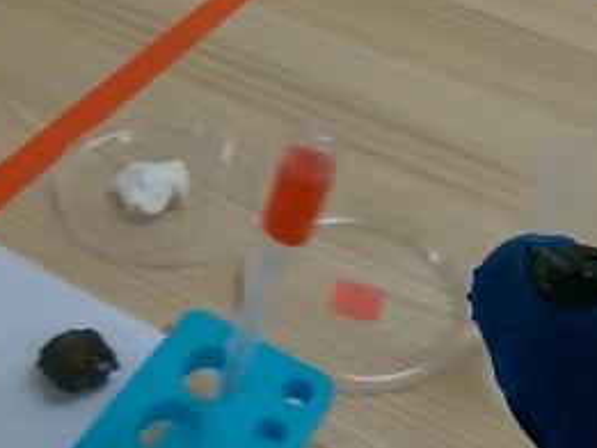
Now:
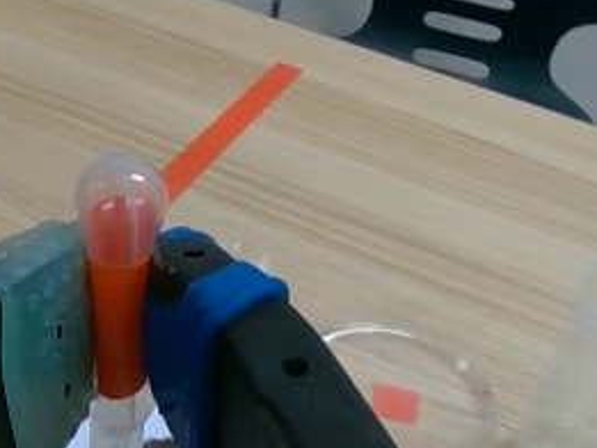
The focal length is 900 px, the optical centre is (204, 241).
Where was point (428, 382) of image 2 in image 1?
[397, 279]
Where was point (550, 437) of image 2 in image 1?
hidden
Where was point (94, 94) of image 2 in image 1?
out of view
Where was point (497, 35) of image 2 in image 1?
out of view
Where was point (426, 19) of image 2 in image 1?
out of view
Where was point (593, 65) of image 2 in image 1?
out of view
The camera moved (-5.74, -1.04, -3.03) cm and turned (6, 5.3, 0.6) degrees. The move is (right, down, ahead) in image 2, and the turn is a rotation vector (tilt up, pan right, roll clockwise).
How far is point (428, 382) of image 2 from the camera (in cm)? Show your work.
Match in image 1: (397, 279)
Lens distortion: small
With the camera's turn undone = (397, 279) rotated by (-6, -5.3, -0.6) degrees = (314, 371)
Parallax in x = 314 - 428 = -114 px
Pixels from centre = 314 - 204 = 110 px
Depth = (focal length * move right - pixels from centre * move ahead) / parallax = (900 * (-5.74) - 110 * (-3.03)) / (-114) = (-5166 - (-333.3)) / (-114) = -4832.7 / (-114) = 42.4 cm
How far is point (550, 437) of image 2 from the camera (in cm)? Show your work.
Match in image 1: hidden, so can't triangulate
Depth: about 36.3 cm
